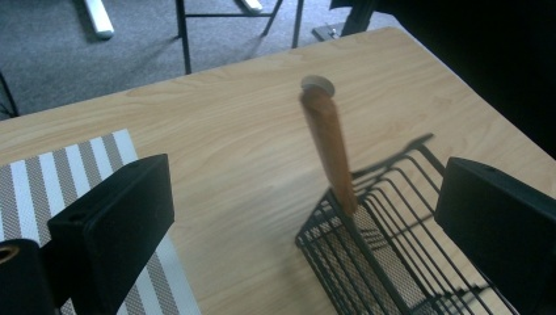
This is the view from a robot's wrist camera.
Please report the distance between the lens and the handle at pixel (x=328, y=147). 0.118 meters.
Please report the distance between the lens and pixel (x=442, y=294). 0.267 meters.
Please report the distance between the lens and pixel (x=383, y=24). 1.444 meters.
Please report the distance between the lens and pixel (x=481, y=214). 0.074 meters.
